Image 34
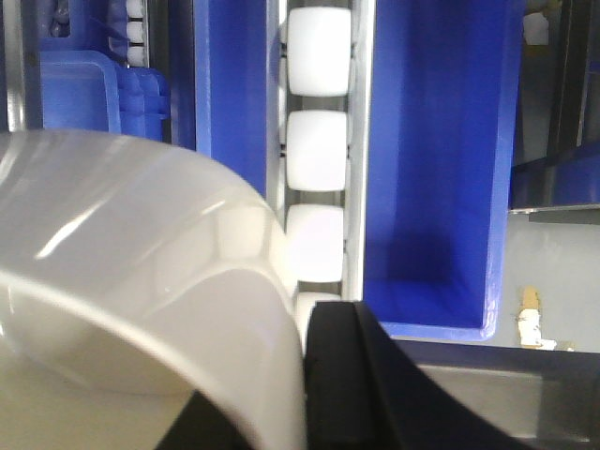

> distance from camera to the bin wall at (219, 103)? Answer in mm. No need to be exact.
608
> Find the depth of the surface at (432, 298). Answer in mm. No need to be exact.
563
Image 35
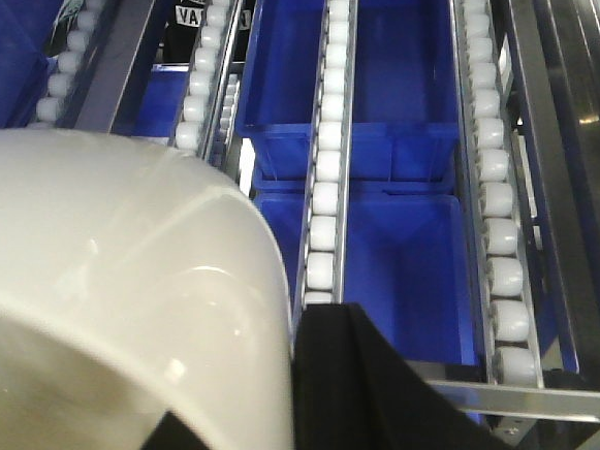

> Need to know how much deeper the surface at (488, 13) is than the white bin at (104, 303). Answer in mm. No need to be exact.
462
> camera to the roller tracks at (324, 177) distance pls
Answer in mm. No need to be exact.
484
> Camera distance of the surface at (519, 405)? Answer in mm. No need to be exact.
369
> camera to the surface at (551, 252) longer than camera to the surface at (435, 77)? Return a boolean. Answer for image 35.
false
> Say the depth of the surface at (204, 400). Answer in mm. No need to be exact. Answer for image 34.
80
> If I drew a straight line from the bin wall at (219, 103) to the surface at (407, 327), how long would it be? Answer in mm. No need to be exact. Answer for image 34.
363
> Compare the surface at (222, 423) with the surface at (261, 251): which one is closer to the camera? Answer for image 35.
surface at (222, 423)
